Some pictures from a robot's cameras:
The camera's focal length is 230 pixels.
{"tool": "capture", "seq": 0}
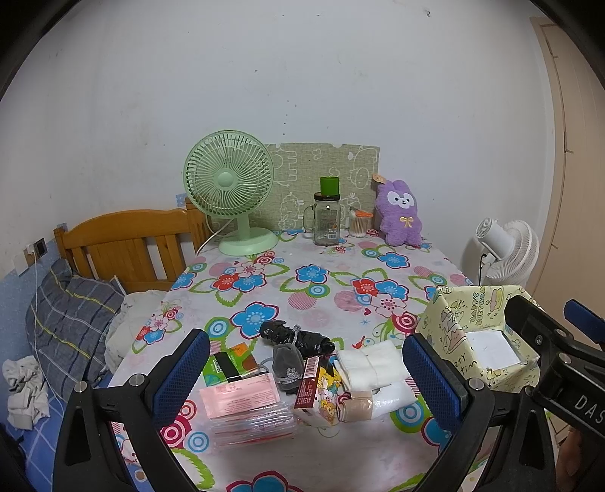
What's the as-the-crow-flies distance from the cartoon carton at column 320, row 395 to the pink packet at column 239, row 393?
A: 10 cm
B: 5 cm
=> A
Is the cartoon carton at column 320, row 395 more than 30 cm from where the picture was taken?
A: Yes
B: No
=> B
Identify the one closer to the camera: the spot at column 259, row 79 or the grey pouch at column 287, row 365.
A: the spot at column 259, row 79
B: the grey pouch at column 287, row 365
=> B
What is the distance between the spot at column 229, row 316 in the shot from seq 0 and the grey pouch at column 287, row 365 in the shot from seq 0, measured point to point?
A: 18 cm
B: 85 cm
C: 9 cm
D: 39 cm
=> A
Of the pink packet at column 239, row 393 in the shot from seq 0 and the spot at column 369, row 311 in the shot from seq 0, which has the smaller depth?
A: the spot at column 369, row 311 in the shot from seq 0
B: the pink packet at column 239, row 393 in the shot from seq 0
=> B
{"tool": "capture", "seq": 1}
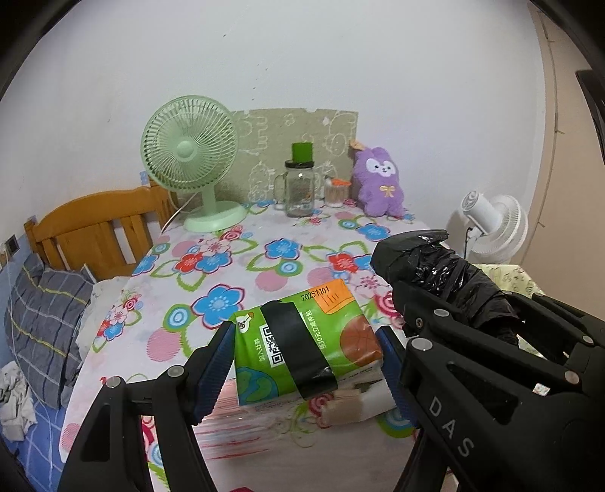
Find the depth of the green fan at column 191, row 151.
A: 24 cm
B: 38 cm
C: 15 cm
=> B
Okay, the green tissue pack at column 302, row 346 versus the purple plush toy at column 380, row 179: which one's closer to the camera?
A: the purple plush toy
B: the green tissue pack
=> B
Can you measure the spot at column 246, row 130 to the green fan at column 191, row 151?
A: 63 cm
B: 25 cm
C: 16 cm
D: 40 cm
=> B
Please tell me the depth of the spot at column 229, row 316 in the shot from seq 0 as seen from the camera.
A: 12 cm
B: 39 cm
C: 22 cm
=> B
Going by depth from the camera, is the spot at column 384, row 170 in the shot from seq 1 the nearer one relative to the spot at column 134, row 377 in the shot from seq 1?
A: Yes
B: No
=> B
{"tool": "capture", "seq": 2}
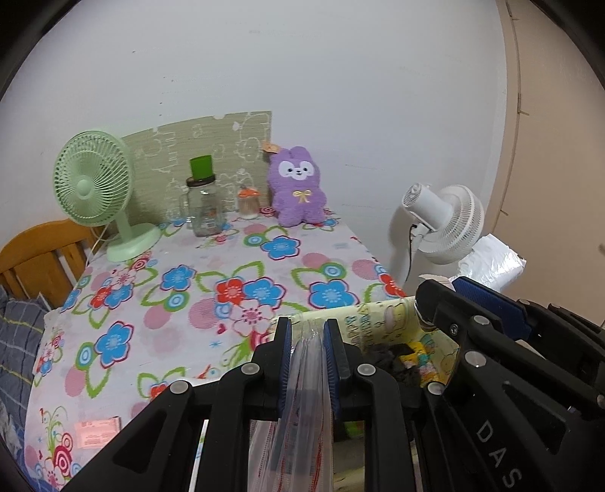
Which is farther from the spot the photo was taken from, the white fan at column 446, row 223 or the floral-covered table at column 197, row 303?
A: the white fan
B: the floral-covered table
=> A
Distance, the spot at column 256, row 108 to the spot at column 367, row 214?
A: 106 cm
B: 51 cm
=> B
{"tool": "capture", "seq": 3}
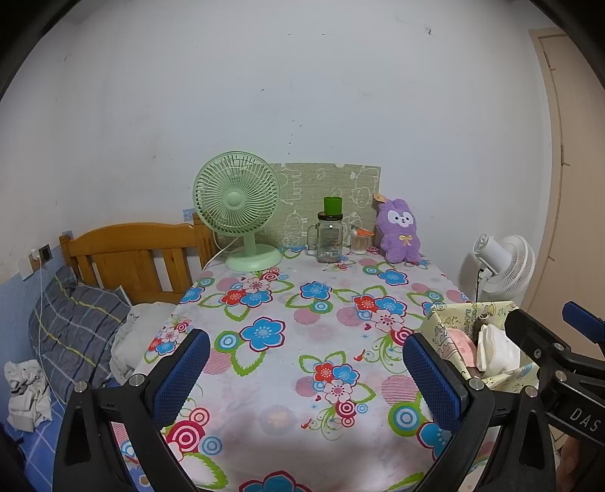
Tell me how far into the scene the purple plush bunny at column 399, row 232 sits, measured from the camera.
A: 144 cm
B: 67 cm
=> B
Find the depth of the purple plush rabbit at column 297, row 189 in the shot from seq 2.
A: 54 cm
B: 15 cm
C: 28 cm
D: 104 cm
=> A
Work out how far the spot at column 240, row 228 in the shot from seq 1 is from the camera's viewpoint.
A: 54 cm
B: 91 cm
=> A
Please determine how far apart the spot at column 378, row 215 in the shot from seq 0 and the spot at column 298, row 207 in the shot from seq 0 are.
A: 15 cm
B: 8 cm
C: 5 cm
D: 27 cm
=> D
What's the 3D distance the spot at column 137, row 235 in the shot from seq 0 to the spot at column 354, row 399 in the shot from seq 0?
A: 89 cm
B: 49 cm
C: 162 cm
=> A
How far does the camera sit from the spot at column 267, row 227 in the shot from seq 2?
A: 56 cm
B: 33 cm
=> A
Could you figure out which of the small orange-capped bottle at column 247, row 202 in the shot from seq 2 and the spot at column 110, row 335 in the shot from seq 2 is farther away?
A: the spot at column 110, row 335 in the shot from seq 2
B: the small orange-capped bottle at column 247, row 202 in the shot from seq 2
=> B
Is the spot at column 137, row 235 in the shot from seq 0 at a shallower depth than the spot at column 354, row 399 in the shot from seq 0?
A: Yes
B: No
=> B
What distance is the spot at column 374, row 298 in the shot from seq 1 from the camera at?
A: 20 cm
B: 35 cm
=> B
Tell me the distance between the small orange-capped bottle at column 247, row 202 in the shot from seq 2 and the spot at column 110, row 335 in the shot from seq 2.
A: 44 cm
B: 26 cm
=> A
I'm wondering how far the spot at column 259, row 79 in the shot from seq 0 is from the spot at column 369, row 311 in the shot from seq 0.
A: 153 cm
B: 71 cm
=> B
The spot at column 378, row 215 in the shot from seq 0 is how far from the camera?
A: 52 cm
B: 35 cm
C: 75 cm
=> C
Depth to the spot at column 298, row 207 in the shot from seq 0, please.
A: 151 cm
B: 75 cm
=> B
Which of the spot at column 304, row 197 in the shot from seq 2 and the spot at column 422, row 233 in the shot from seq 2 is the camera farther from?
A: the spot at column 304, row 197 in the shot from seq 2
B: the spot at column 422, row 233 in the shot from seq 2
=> B
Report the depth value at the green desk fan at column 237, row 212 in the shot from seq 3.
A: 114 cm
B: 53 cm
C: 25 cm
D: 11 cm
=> B
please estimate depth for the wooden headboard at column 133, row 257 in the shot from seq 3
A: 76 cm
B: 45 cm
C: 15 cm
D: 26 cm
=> A
